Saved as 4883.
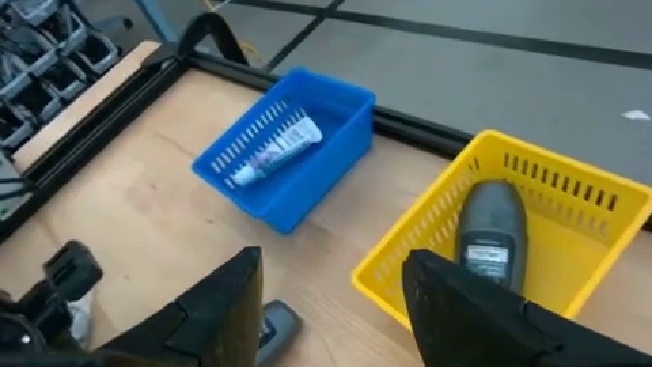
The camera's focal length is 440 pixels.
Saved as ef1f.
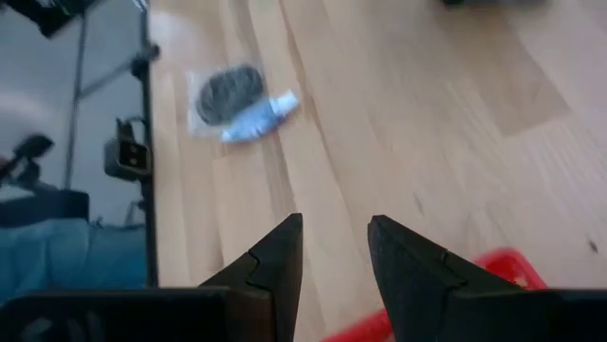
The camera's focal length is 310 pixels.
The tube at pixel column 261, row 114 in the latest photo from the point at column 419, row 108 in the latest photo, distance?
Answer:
Around 0.16 meters.
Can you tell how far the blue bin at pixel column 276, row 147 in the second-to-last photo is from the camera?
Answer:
0.44 meters, roughly.
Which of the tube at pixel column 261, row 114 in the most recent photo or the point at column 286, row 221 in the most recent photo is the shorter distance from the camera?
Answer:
The point at column 286, row 221 in the most recent photo, it seems.
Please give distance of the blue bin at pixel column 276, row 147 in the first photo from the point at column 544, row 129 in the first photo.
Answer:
approx 1.23 meters
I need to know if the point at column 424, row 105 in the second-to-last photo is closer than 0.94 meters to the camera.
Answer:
no
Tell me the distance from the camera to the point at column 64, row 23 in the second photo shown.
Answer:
0.63 meters, roughly.
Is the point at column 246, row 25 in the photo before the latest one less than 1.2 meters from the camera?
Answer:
no
